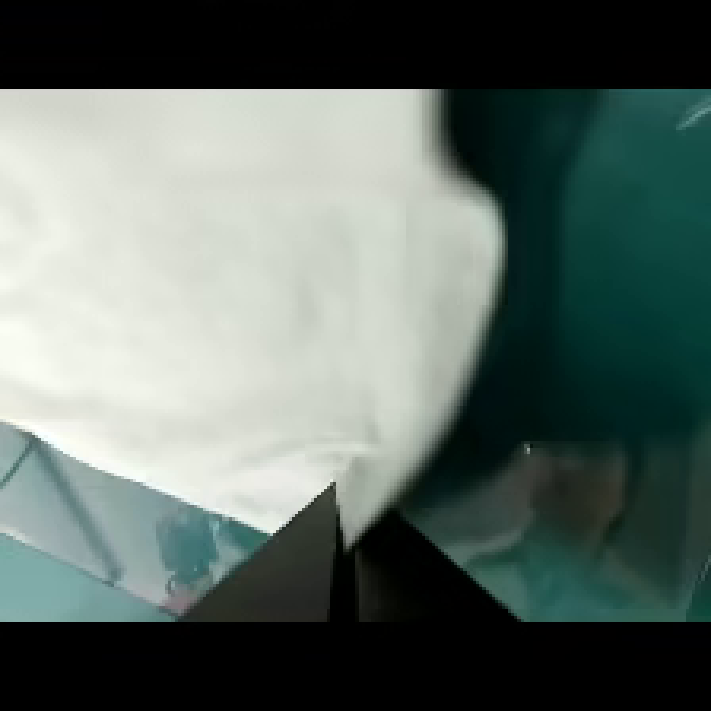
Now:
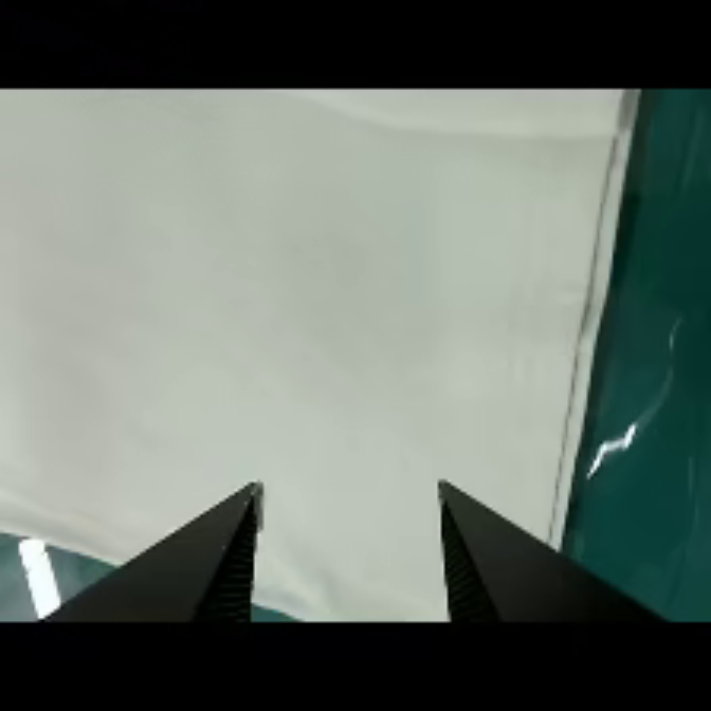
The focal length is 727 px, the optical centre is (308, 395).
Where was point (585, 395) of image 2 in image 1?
out of view
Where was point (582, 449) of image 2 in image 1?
out of view
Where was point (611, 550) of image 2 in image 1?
out of view
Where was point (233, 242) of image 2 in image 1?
out of view
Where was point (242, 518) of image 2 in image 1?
on the gripper
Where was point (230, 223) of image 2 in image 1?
out of view
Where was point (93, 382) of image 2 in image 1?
out of view
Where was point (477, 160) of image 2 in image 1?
out of view
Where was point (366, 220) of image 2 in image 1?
out of view
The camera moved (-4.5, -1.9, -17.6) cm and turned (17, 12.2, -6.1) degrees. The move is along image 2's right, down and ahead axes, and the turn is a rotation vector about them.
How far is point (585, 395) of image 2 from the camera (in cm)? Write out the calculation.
Match in image 1: out of view, so can't triangulate
Estimated depth ≈ 27.8 cm
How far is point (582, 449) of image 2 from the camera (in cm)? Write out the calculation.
Match in image 1: out of view, so can't triangulate
Estimated depth ≈ 28.7 cm
